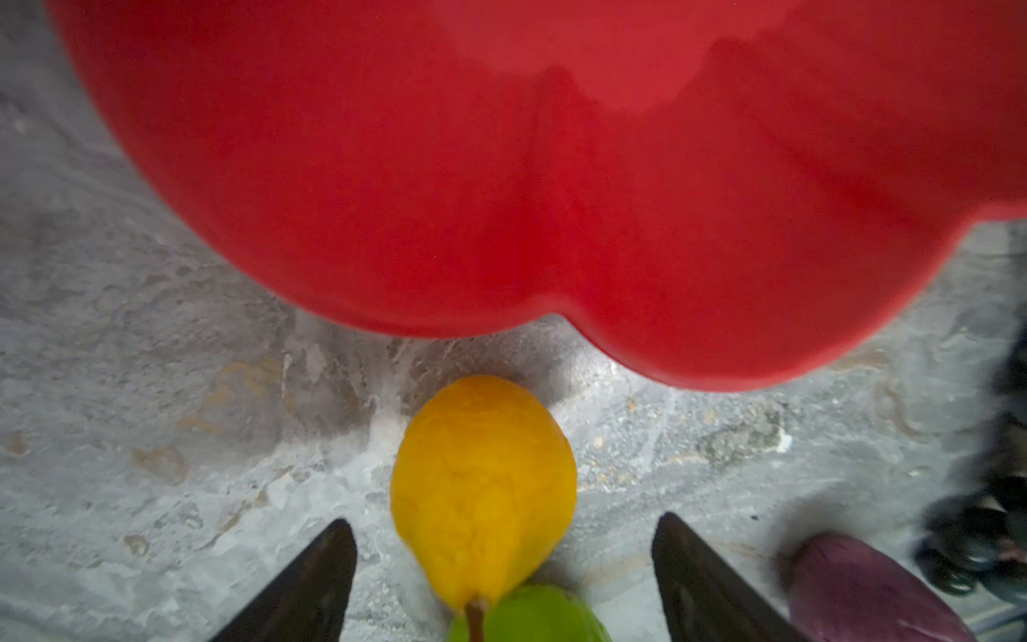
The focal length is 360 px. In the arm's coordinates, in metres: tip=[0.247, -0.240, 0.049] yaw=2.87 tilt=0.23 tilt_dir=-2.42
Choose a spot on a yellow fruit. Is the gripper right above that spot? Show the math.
Yellow fruit: pixel (483, 488)
Going straight down, the gripper lands at: (500, 538)
Error right in the picture ≈ -0.005 m
Error up in the picture ≈ 0.020 m
Picture right, in the arm's axes = (cos(yaw), sin(yaw)) = (cos(2.87), sin(2.87)) = (-0.963, 0.268)
Picture up, in the arm's axes = (-sin(yaw), cos(yaw)) = (-0.268, -0.963)
Move = error right · picture right + error up · picture up = -0.005 · (-0.963, 0.268) + 0.020 · (-0.268, -0.963) = (-0.001, -0.021) m
Goal = tip + move = (0.247, -0.240) + (-0.001, -0.021) = (0.246, -0.261) m
Length of the move = √((-0.001)² + (-0.021)²) = 0.021 m
Lined up (within 0.02 m)? 0.021 ≥ 0.02, so no
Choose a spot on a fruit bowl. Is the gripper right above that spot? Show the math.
Fruit bowl: pixel (500, 166)
Going straight down, the gripper lands at: (500, 538)
Error right in the picture ≈ 0.003 m
Error up in the picture ≈ 0.086 m
Picture right, in the arm's axes = (cos(yaw), sin(yaw)) = (cos(2.87), sin(2.87)) = (-0.963, 0.268)
Picture up, in the arm's axes = (-sin(yaw), cos(yaw)) = (-0.268, -0.963)
Move = error right · picture right + error up · picture up = 0.003 · (-0.963, 0.268) + 0.086 · (-0.268, -0.963) = (-0.026, -0.082) m
Goal = tip + move = (0.247, -0.240) + (-0.026, -0.082) = (0.221, -0.322) m
Length of the move = √((-0.026)² + (-0.082)²) = 0.086 m
Lined up (within 0.02 m)? 0.086 ≥ 0.02, so no
